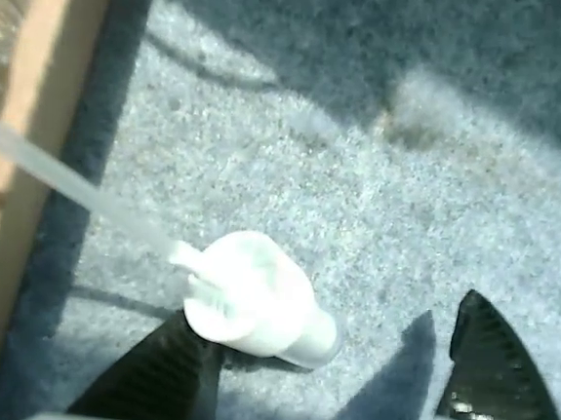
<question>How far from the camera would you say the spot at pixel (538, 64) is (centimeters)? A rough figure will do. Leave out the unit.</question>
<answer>14</answer>
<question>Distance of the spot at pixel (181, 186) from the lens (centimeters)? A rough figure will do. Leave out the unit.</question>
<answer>11</answer>
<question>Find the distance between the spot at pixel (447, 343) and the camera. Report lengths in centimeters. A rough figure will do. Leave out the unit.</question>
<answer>13</answer>
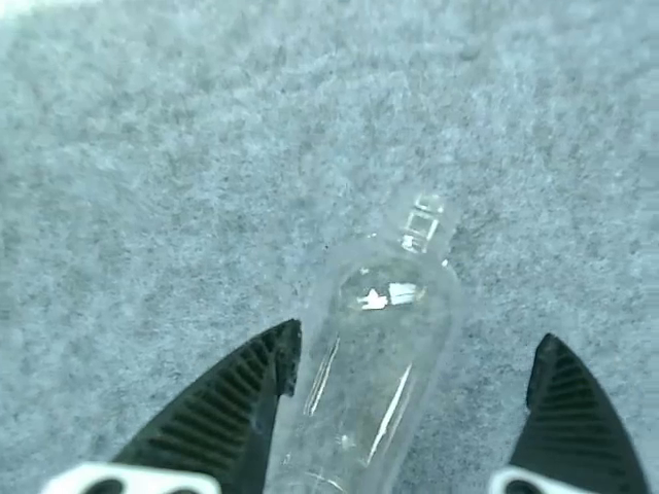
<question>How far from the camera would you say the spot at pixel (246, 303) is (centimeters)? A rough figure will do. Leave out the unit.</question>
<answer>15</answer>
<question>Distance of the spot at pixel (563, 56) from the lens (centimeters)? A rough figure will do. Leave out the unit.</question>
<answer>13</answer>
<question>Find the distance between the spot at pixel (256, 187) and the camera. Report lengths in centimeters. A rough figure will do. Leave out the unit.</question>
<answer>14</answer>
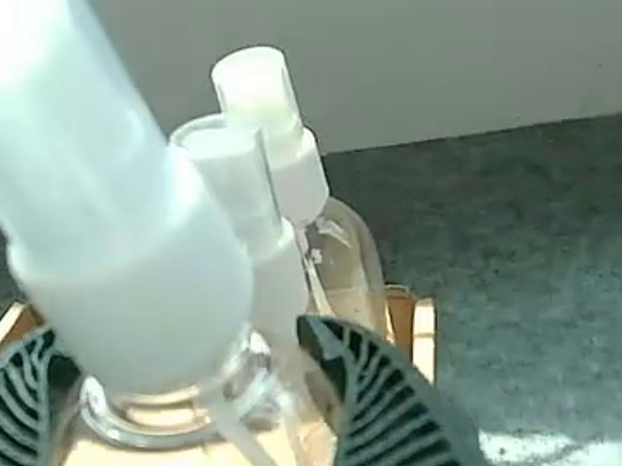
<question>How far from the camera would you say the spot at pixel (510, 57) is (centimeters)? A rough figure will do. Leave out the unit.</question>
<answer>37</answer>
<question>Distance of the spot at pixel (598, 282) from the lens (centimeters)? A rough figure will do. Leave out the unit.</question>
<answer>30</answer>
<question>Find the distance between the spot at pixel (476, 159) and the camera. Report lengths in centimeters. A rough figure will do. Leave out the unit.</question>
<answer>38</answer>
